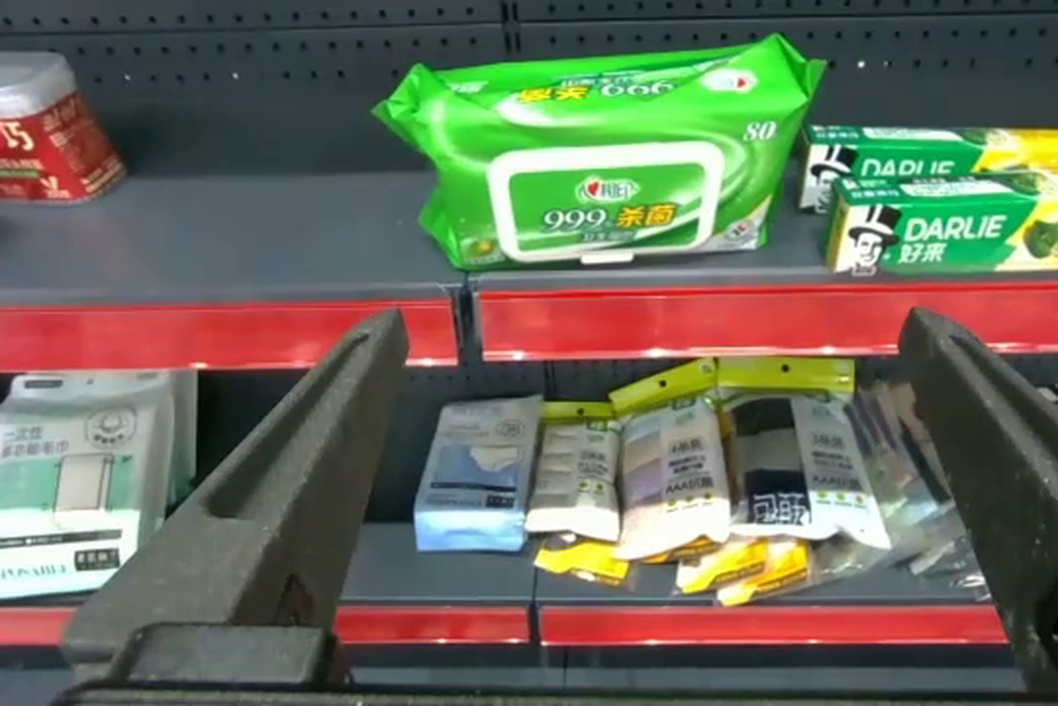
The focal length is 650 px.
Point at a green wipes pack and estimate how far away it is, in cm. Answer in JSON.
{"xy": [610, 155], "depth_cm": 29.5}
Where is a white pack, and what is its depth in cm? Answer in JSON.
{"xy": [575, 471], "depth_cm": 71.8}
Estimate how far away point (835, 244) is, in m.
0.344
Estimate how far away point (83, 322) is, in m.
0.373
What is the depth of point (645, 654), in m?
0.715
